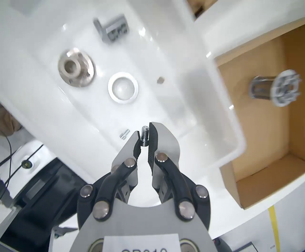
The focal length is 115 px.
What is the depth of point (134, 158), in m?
0.089
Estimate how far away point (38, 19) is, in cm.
16.0
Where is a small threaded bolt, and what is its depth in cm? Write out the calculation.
Pixel: (144, 136)
Endpoints: (143, 146), (145, 126)
Apparent size = √((145 - 143)² + (146 - 126)²) = 20 px
Physical size ≈ 2.0 cm
Distance = focal length · physical size / apparent size = 115 · 2.0 / 20 = 11.5 cm
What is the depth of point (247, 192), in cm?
26.6
